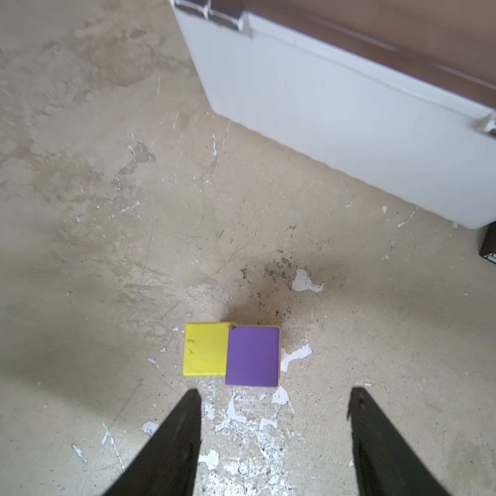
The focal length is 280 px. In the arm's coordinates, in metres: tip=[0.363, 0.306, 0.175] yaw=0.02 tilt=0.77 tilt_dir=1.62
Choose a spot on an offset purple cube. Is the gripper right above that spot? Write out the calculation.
Offset purple cube: pixel (252, 356)
Spot straight below the gripper: (275, 380)
Error right in the picture ~ -0.013 m
Error up in the picture ~ 0.011 m
Picture right, in the arm's axes = (cos(yaw), sin(yaw)) = (cos(0.02), sin(0.02)) = (1.000, 0.020)
Picture up, in the arm's axes = (-sin(yaw), cos(yaw)) = (-0.020, 1.000)
Move = error right * picture right + error up * picture up = -0.013 * (1.000, 0.020) + 0.011 * (-0.020, 1.000) = (-0.013, 0.011) m
Goal = tip + move = (0.363, 0.306) + (-0.013, 0.011) = (0.350, 0.317) m
Distance to move = sqrt((-0.013)**2 + 0.011**2) = 0.017 m
Lined up (within 0.02 m)? 0.017 < 0.02, so yes
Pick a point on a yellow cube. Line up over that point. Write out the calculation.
Yellow cube: pixel (204, 349)
Spot straight below the gripper: (275, 380)
Error right in the picture ~ -0.044 m
Error up in the picture ~ 0.015 m
Picture right, in the arm's axes = (cos(yaw), sin(yaw)) = (cos(0.02), sin(0.02)) = (1.000, 0.020)
Picture up, in the arm's axes = (-sin(yaw), cos(yaw)) = (-0.020, 1.000)
Move = error right * picture right + error up * picture up = -0.044 * (1.000, 0.020) + 0.015 * (-0.020, 1.000) = (-0.044, 0.014) m
Goal = tip + move = (0.363, 0.306) + (-0.044, 0.014) = (0.319, 0.320) m
Distance to move = sqrt((-0.044)**2 + 0.014**2) = 0.046 m
Lined up before the move (within 0.02 m)? 0.046 >= 0.02, so no
